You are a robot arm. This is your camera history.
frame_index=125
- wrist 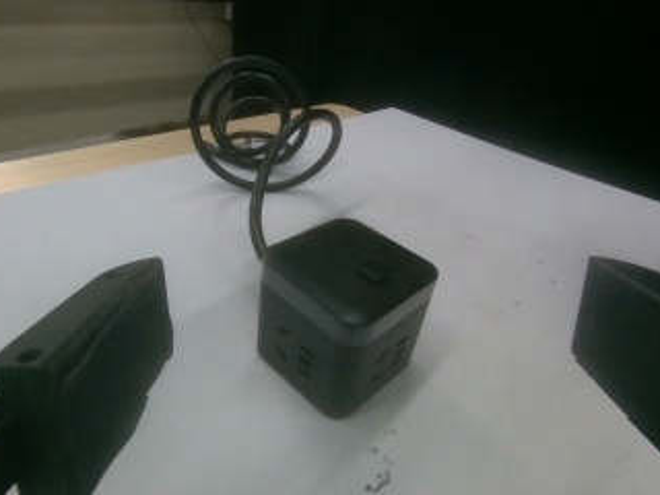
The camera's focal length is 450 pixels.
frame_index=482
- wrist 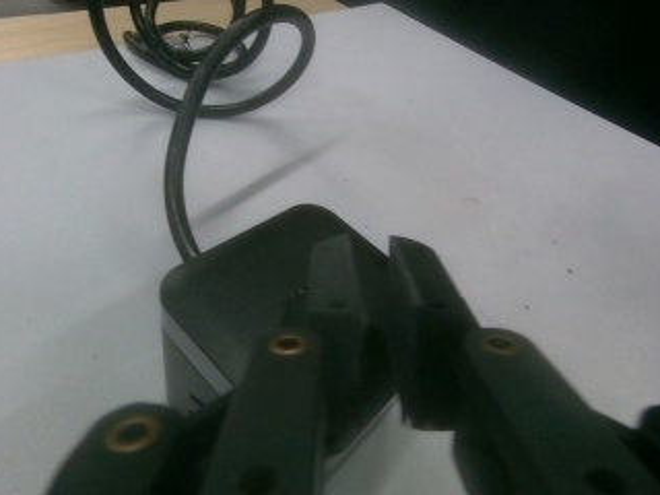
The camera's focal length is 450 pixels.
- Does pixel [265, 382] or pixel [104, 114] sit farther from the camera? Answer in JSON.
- {"answer": "pixel [104, 114]"}
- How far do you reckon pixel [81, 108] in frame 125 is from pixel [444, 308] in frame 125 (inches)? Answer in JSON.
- {"answer_in": 58}
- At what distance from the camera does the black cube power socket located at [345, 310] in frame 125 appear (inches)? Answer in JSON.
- {"answer_in": 6}
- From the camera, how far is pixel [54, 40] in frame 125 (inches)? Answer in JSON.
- {"answer_in": 48}
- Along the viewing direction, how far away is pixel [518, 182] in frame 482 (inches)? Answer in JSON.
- {"answer_in": 11}
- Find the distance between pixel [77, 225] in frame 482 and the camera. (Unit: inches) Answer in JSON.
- {"answer_in": 7}
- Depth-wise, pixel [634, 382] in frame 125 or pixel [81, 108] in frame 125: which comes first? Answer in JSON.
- {"answer": "pixel [634, 382] in frame 125"}
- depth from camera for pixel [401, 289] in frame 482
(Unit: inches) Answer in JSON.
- {"answer_in": 3}
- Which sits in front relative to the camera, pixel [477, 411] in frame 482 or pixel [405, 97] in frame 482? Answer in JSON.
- {"answer": "pixel [477, 411] in frame 482"}
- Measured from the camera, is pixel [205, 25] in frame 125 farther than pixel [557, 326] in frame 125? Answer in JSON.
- {"answer": true}
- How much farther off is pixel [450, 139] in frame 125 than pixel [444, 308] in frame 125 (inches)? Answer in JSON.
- {"answer_in": 10}
